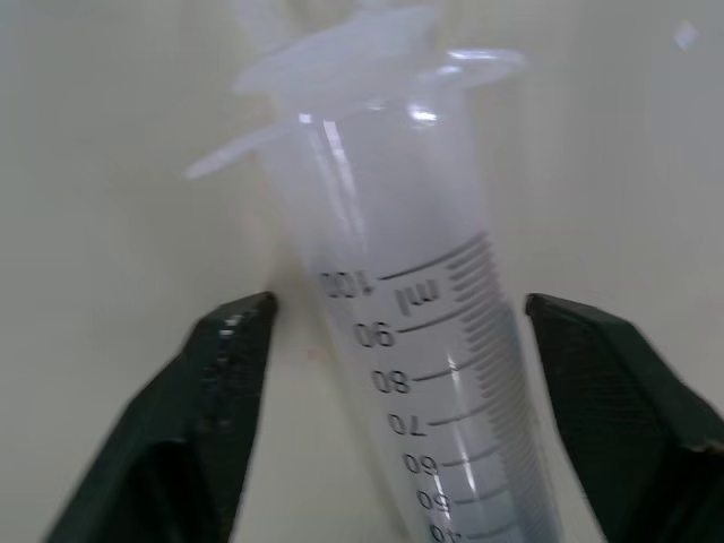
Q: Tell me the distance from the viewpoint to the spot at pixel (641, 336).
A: 71 millimeters
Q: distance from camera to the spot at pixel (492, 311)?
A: 84 millimeters
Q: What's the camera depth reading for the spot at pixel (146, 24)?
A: 80 millimeters
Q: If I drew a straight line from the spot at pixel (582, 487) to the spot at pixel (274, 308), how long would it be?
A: 64 millimeters
